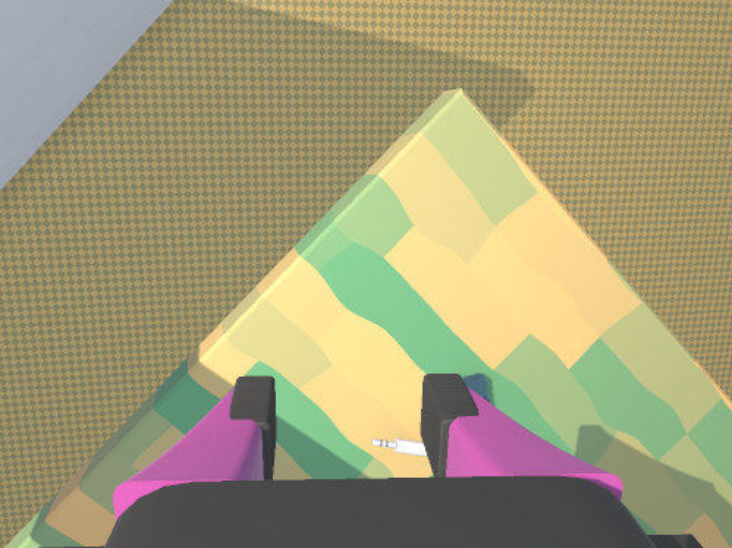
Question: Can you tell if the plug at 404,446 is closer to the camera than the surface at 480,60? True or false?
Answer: True.

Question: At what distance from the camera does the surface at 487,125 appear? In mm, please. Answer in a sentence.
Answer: The camera is separated from the surface at 487,125 by 317 mm.

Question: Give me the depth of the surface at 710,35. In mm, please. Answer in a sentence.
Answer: Relative to the camera, the surface at 710,35 sits at a depth of 1291 mm.

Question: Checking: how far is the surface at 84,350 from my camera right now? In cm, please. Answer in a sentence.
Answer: From where the picture was taken, the surface at 84,350 is about 115.7 cm away.

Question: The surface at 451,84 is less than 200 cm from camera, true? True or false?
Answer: True.

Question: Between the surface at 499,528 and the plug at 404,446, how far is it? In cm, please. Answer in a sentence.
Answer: The estimated distance from the surface at 499,528 to the plug at 404,446 is 26.6 cm.

